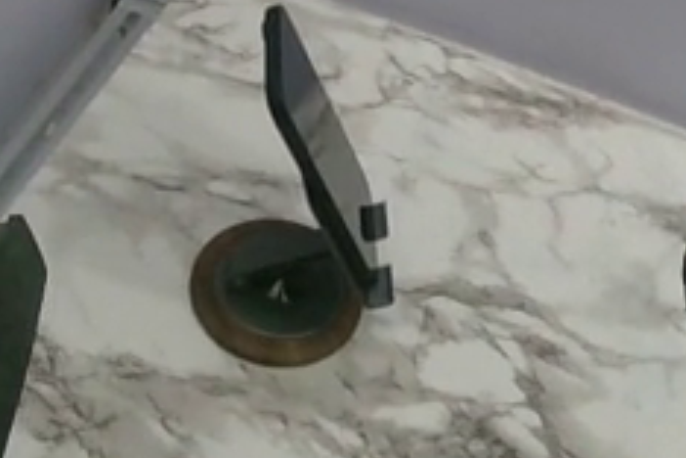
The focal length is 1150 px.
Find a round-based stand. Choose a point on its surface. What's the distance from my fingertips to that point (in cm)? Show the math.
Where the fingertips would meet: at (360, 256), depth ≈ 14.9 cm
Round-based stand: at (274, 295), depth ≈ 60.9 cm
Ahead = object depth - fingertip depth = 60.9 - 14.9 = 46.0 cm
Right of the fingertips ≈ -6.5 cm
Down from the fingertips ≈ 7.9 cm
Straight-line distance = √(ahead² + right² + down²) = √(46.0² + (-6.5)² + 7.9²) = 47.1 cm
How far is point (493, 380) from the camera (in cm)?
62.0
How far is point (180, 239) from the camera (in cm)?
63.5
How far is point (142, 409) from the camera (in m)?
0.56
